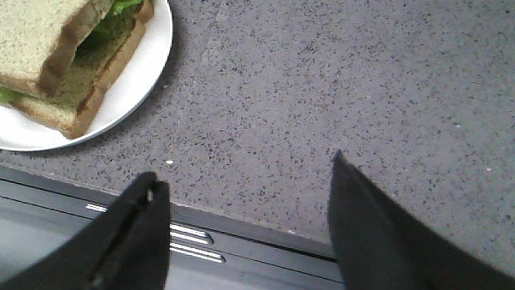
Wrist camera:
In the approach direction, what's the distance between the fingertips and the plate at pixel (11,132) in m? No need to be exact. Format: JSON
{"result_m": 0.18}
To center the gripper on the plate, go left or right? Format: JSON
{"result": "left"}
